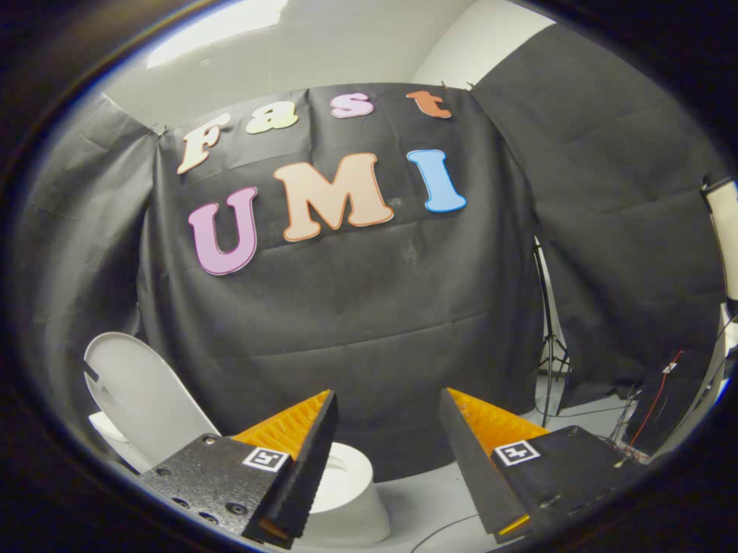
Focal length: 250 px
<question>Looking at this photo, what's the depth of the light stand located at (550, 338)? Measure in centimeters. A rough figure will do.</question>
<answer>Looks like 70 centimeters.</answer>
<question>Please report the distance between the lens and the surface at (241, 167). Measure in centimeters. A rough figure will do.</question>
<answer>It's roughly 73 centimeters from the lens.</answer>
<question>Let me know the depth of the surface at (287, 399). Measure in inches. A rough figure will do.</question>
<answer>The depth is 23 inches.</answer>
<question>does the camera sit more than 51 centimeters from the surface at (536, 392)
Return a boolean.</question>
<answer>true</answer>
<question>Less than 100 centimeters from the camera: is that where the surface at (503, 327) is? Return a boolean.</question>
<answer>true</answer>
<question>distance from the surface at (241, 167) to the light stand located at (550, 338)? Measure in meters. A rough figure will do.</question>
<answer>Roughly 1.35 meters.</answer>
